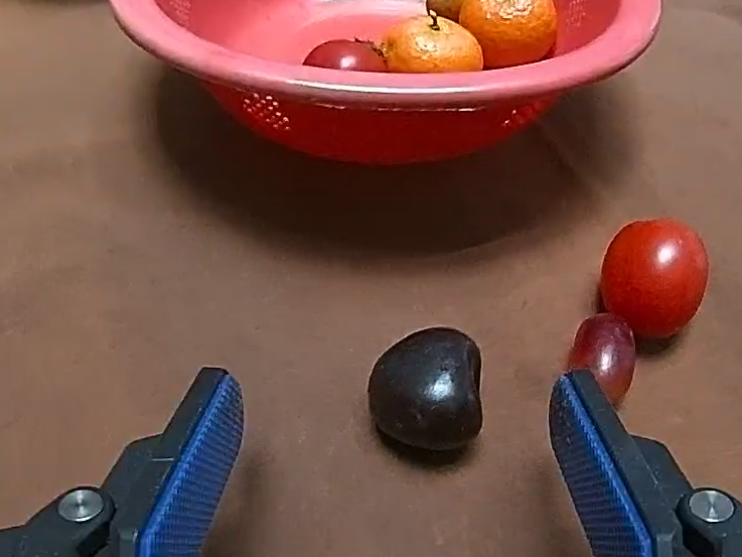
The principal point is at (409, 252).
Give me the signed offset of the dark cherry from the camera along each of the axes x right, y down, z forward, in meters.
(0.006, 0.038, 0.133)
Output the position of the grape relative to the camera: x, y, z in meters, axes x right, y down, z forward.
(0.053, 0.033, 0.149)
